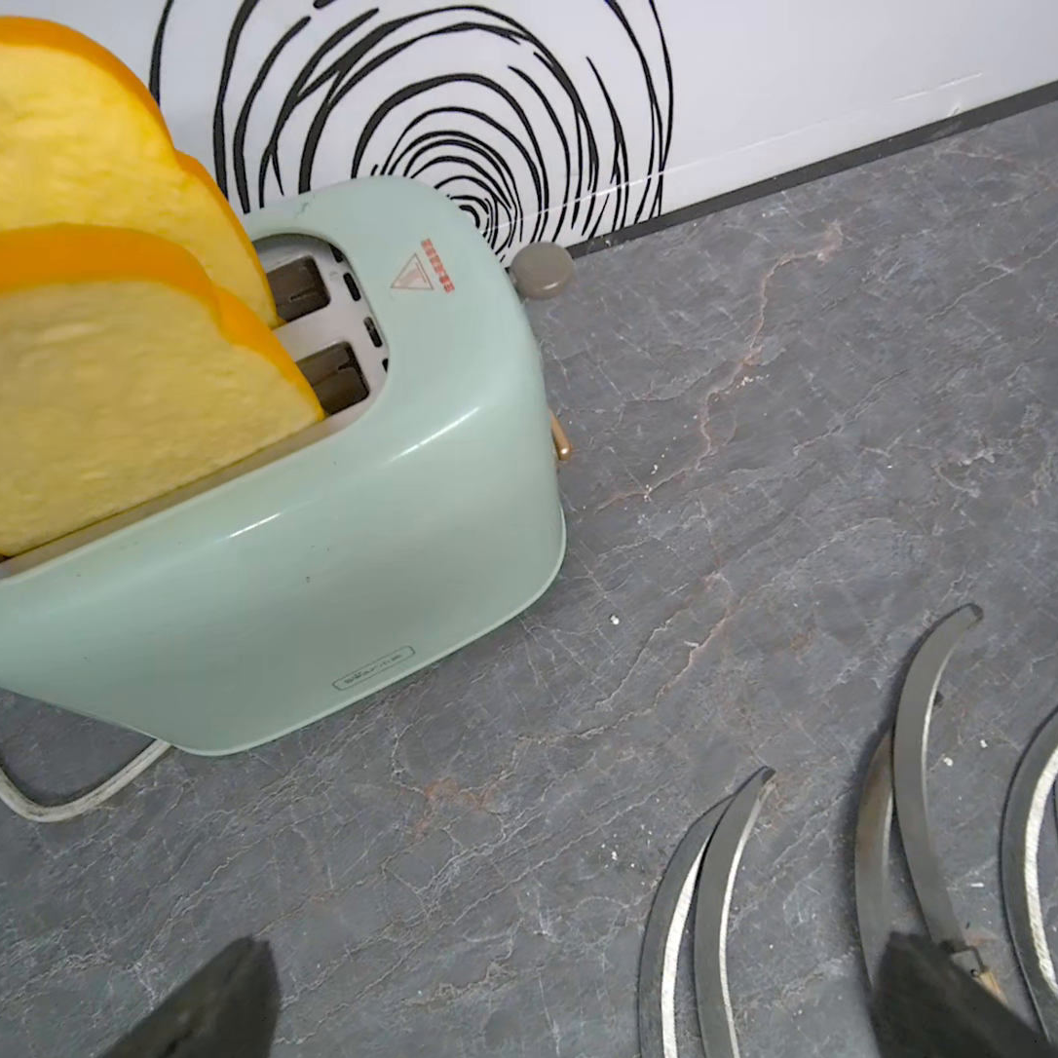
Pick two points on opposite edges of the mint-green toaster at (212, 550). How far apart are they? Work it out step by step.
Real size ~ 20.9 cm
Edge pixels: (32, 696), (519, 304)
Apparent size = sqrt((519 - 32)**2 + (696 - 304)**2) = 625 px
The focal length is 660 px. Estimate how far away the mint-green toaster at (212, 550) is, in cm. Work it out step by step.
Distance = focal length * real size / apparent size = 660 * 20.9 / 625 = 22.1 cm
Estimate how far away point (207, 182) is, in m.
0.200
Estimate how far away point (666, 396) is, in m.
0.402
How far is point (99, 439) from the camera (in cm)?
17.8
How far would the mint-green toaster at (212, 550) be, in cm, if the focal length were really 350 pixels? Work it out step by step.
Distance = focal length * real size / apparent size = 350 * 20.9 / 625 = 11.7 cm
